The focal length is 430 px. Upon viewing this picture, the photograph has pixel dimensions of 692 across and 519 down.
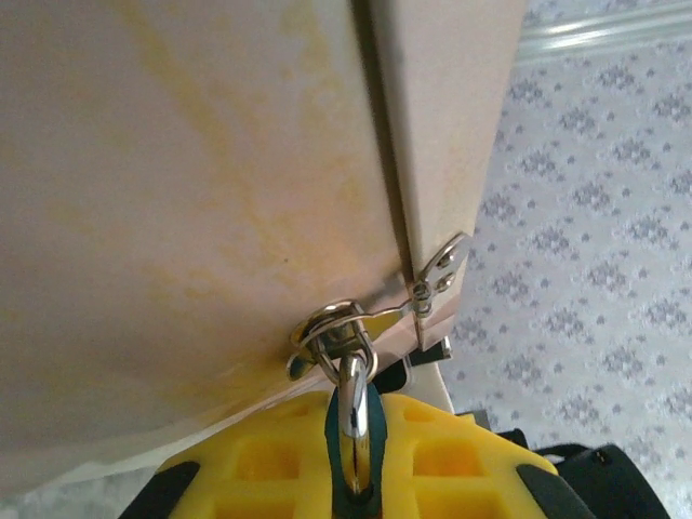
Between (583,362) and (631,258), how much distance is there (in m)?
0.16

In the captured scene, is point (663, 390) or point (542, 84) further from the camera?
point (542, 84)

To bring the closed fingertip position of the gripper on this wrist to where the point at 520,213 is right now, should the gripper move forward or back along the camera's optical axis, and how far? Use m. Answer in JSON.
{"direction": "forward", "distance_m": 0.522}

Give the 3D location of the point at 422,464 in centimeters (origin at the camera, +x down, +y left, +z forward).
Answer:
(3.2, -1.1, 6.6)

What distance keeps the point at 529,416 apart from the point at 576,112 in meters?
0.45

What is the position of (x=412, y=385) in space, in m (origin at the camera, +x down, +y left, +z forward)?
(0.056, -0.027, 0.190)

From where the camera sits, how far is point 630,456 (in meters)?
0.54

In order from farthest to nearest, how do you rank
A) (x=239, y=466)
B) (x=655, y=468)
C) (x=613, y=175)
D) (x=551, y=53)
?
(x=551, y=53)
(x=613, y=175)
(x=655, y=468)
(x=239, y=466)

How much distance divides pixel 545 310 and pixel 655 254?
0.556 feet

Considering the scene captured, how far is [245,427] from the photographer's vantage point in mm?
74

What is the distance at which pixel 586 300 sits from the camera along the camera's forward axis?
58.3cm

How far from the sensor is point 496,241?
0.61 metres

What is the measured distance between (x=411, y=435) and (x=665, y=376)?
640 mm

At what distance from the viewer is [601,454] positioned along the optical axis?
209 millimetres

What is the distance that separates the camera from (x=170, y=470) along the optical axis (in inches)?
2.42

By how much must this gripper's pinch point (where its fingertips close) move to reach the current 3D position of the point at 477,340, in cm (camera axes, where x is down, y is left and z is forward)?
(7.7, -17.5, 50.1)

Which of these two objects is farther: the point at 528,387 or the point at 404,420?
the point at 528,387

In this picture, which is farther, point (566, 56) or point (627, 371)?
point (566, 56)

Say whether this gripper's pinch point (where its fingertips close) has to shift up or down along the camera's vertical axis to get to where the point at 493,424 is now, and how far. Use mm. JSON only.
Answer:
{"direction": "down", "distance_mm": 188}

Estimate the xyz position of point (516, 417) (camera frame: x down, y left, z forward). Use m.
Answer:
(0.213, -0.223, 0.570)

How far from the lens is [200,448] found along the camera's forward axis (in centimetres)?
6.8

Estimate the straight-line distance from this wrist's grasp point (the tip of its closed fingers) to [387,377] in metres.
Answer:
0.10

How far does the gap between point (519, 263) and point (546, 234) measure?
0.06m

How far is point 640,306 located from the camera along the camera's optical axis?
22.48 inches

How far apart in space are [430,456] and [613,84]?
73.4 centimetres

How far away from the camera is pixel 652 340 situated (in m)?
0.56

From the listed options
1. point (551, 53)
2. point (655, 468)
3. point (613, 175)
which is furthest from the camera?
point (551, 53)
